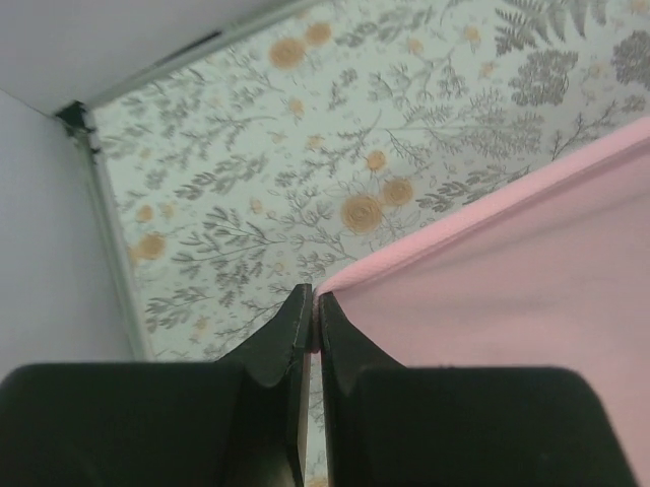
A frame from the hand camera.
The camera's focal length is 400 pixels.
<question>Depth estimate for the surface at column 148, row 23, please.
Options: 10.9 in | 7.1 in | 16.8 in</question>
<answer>16.8 in</answer>
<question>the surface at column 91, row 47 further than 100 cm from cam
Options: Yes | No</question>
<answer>No</answer>
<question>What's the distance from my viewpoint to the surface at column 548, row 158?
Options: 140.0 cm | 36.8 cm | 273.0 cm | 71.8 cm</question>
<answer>36.8 cm</answer>
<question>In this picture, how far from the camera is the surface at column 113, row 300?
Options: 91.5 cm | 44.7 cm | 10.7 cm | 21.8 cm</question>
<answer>44.7 cm</answer>
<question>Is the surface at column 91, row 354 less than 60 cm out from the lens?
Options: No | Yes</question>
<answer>Yes</answer>
